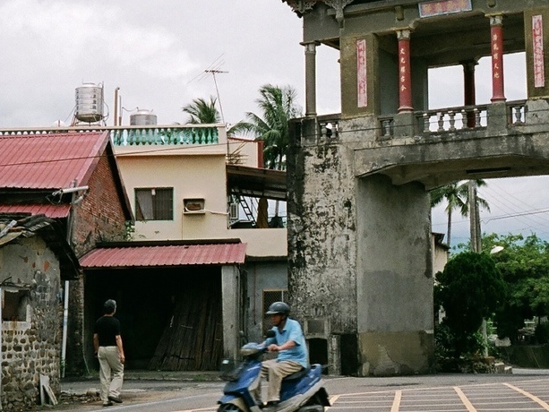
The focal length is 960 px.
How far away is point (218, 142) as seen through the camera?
32.6 meters

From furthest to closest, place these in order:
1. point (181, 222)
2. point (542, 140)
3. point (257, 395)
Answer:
point (181, 222) > point (542, 140) > point (257, 395)

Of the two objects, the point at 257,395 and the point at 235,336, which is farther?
the point at 235,336

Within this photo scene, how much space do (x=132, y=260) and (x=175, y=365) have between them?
3.23 metres

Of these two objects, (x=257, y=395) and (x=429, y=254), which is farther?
(x=429, y=254)

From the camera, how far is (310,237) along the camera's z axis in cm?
2516

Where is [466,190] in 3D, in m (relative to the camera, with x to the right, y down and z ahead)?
(9.12, -0.75, 44.89)

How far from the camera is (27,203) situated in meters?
24.4

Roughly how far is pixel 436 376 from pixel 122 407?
947 centimetres

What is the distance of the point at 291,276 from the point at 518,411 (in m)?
13.4

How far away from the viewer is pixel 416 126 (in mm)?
23839

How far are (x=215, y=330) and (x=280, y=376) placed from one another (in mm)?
16187

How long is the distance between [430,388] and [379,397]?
6.77 feet

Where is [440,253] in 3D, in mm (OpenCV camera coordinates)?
(7238, 2092, 41270)

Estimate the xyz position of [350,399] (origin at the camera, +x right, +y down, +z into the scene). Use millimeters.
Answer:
(1216, 3097, 15152)

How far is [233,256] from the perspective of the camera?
26.0 metres

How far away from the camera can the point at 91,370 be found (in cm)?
2679

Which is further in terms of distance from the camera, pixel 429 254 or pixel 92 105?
pixel 92 105

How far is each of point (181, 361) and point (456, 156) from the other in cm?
974

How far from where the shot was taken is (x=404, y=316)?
2586 centimetres

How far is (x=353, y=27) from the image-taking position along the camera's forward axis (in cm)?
2529

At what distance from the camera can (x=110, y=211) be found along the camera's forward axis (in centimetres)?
2917

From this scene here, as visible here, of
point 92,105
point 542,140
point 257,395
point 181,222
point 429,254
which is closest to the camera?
point 257,395
